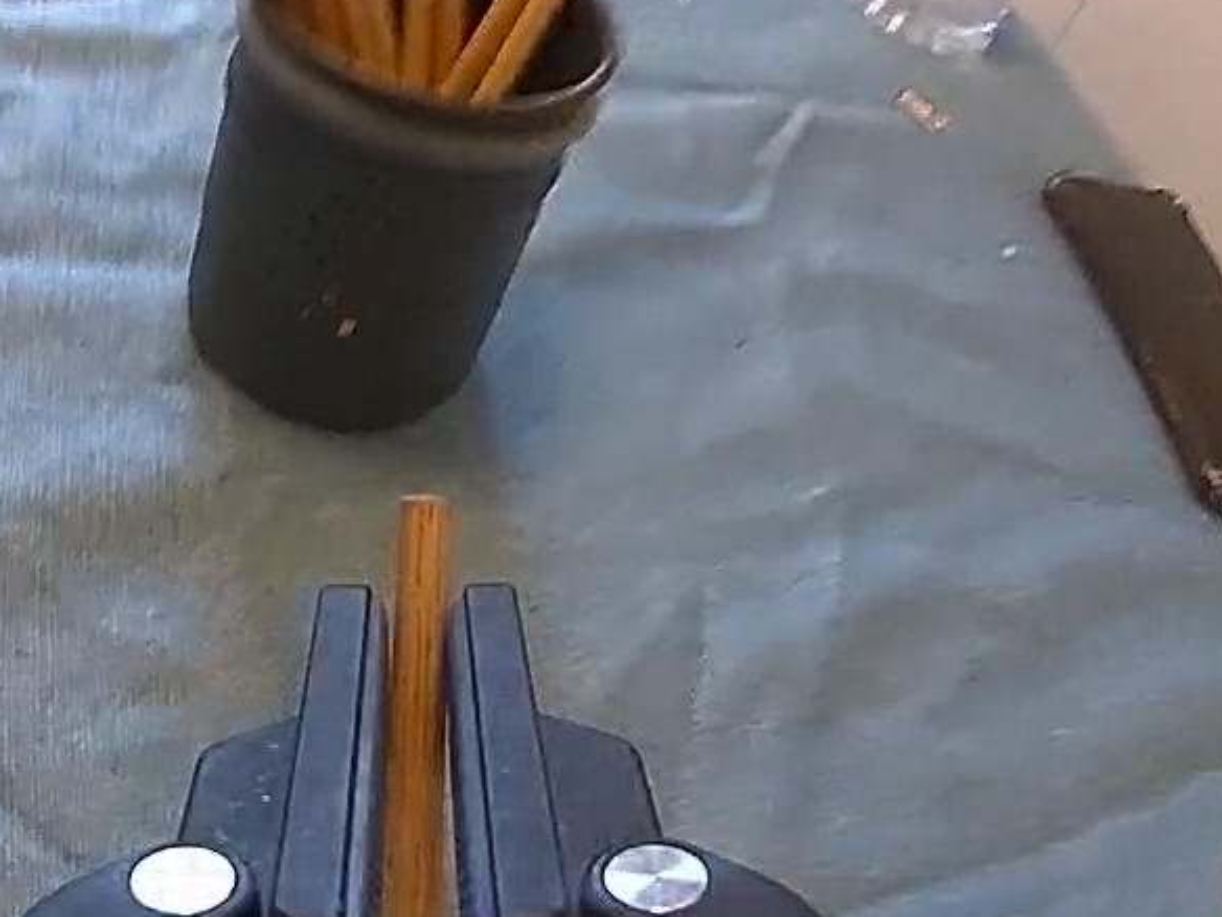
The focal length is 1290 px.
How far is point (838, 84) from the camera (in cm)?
48.8
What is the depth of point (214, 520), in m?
0.279
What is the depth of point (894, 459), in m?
0.348
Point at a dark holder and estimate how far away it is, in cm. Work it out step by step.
Position in the image: (400, 195)
Edges: (211, 165), (536, 222)
Size in the image = sqrt((536 - 211)**2 + (222 - 165)**2) = 330 px
Real size ~ 7.1 cm
Depth = focal length * real size / size in the image = 1290 * 7.1 / 330 = 27.8 cm
